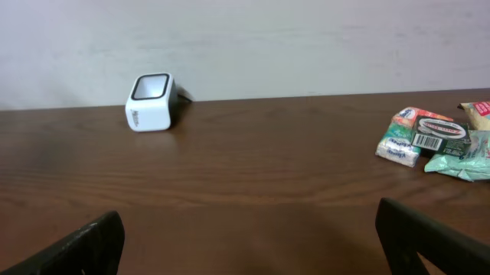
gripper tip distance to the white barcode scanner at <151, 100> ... 443 millimeters
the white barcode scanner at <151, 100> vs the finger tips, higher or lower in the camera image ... higher
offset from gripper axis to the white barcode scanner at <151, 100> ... left by 181 millimeters, down by 66 millimeters
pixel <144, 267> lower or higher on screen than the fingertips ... lower
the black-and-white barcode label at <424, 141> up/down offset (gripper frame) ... down by 79 millimeters
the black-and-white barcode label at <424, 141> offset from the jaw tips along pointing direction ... 243 millimeters
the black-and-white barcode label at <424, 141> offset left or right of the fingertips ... right by 254 millimeters
